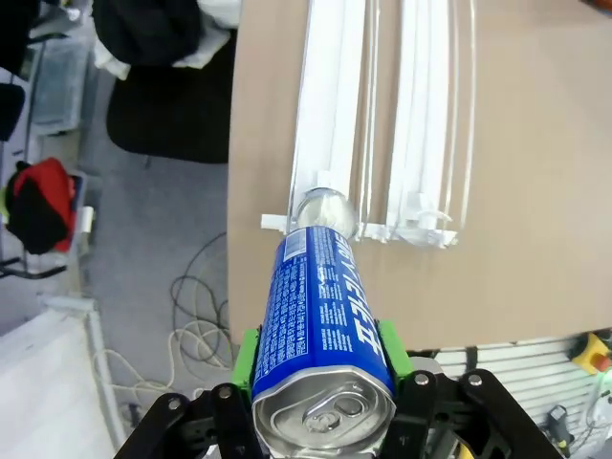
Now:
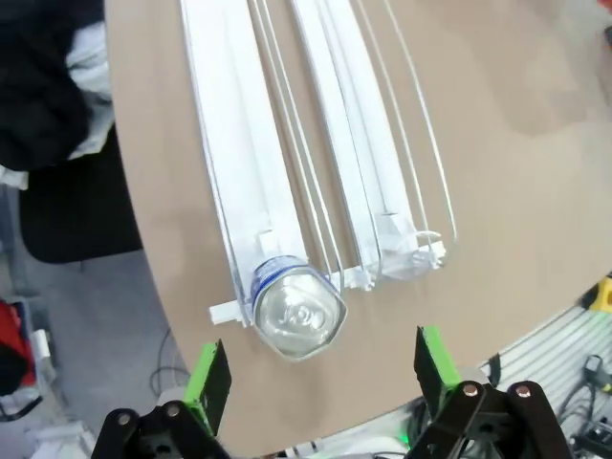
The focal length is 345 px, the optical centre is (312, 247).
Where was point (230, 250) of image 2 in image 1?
[294, 174]
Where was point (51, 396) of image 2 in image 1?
[75, 268]
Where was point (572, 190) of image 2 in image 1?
[587, 239]
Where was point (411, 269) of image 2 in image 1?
[424, 242]
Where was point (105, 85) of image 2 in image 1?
[225, 14]
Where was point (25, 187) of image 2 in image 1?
[123, 78]
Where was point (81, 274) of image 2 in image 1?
[144, 170]
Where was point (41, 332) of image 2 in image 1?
[89, 209]
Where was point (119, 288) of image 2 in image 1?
[174, 192]
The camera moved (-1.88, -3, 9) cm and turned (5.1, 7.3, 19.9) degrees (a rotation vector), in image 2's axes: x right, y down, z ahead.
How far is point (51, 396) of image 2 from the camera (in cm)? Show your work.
Same point in image 1: (75, 268)
Lens distortion: too large to triangulate
Estimated depth ≈ 106.3 cm
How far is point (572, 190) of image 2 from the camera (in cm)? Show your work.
Same point in image 1: (587, 239)
Lens distortion: too large to triangulate
Estimated depth ≈ 40.7 cm
